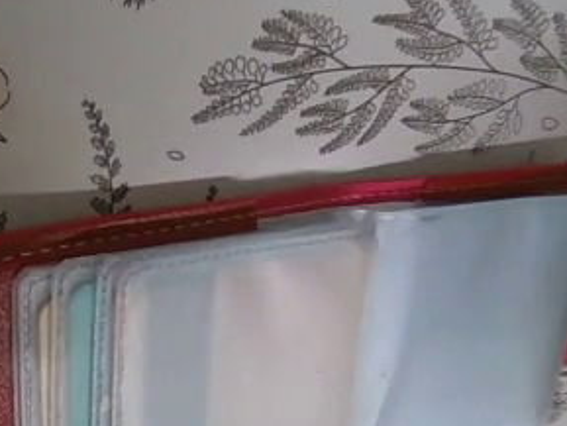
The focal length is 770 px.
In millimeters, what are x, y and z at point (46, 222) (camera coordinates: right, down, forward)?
(-37, 2, 118)

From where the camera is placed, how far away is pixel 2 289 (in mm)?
109

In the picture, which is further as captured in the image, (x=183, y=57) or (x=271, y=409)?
(x=271, y=409)

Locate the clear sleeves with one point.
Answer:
[458, 360]

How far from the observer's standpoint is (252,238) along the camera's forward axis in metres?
0.13

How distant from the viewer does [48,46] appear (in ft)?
0.36

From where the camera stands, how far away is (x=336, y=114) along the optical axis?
0.15 meters

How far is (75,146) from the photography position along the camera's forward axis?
0.385 feet

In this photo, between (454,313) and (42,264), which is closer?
(42,264)

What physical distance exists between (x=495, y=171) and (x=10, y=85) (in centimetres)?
11.3

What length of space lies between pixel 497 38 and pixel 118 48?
0.09m

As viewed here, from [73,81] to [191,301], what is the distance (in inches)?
1.57

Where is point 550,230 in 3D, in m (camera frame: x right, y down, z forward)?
(0.061, 0.004, 0.181)

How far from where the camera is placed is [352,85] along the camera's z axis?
148 millimetres

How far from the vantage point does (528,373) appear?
0.19 meters

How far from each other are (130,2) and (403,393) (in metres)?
0.10

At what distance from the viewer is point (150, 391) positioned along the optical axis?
0.412ft

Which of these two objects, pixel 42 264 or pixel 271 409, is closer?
pixel 42 264

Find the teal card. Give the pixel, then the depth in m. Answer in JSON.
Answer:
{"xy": [77, 379], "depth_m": 0.117}
